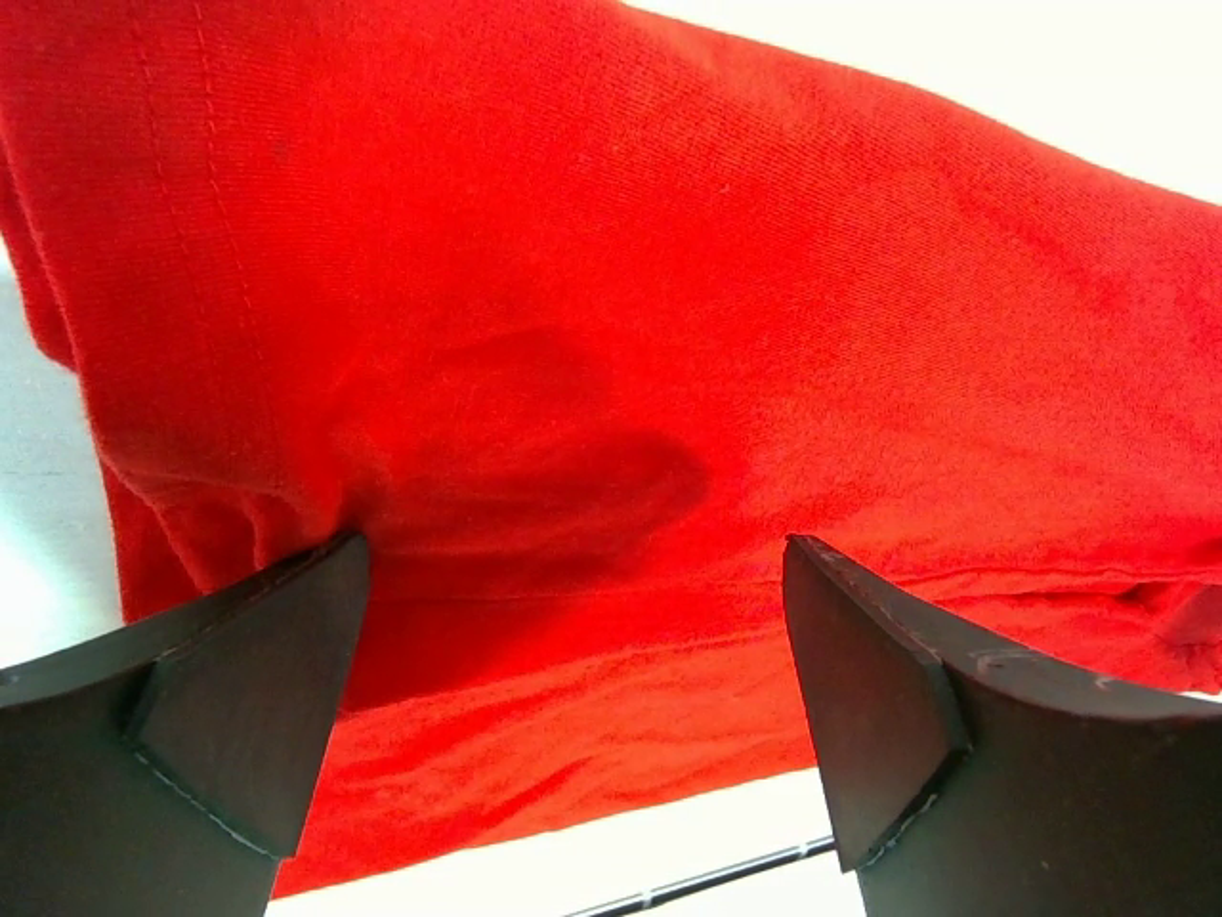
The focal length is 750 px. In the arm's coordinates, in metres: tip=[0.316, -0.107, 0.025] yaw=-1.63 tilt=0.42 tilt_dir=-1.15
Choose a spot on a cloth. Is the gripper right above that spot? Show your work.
Cloth: at (631, 287)
Where the gripper would land: (550, 511)
Offset right in the image ~ 0.015 m
Offset up in the image ~ 0.050 m
Image right, in the arm's axes = (cos(yaw), sin(yaw)) = (cos(-1.63), sin(-1.63)) = (-0.059, -0.998)
Image up, in the arm's axes = (-sin(yaw), cos(yaw)) = (0.998, -0.059)
Move = offset right * image right + offset up * image up = 0.015 * (-0.059, -0.998) + 0.050 * (0.998, -0.059) = (0.049, -0.018) m
New position = tip + move = (0.316, -0.107) + (0.049, -0.018) = (0.365, -0.125) m
Length of the move = sqrt(0.049**2 + (-0.018)**2) = 0.052 m
Lined up (within 0.02 m)? 0.052 >= 0.02, so no
